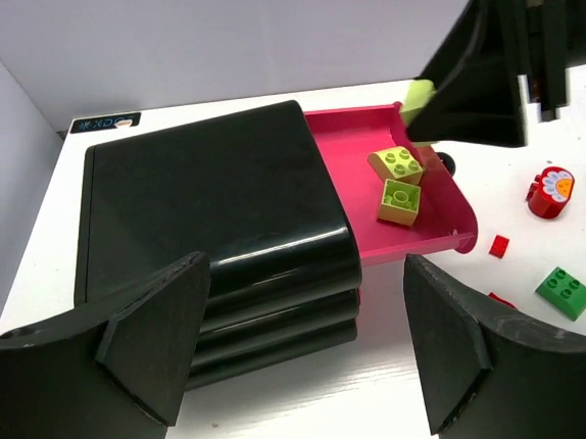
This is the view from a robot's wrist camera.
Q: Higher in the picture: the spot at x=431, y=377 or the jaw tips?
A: The jaw tips are higher in the picture.
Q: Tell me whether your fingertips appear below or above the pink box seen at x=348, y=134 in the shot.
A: The fingertips appear below the pink box seen at x=348, y=134 in the shot.
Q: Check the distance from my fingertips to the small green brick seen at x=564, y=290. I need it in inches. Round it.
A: Around 15 in, I'd say.
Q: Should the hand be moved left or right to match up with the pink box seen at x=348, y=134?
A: Looks like right.
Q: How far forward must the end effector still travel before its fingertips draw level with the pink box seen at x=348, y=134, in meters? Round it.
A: Around 0.24 m forward.
